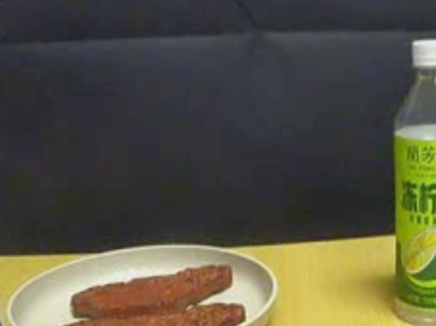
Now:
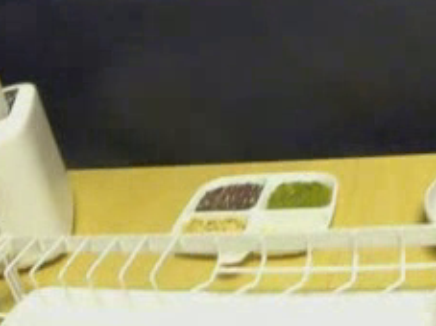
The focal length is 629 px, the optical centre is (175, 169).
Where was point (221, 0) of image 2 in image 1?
out of view
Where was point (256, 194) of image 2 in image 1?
out of view
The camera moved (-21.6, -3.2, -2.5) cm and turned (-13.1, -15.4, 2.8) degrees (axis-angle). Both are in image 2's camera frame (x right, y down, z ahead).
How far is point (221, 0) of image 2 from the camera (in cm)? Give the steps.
In image 1: out of view, so can't triangulate
Depth by eye ~ 73.6 cm
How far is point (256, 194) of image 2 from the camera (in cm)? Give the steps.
In image 1: out of view, so can't triangulate
Depth by eye ~ 66.7 cm
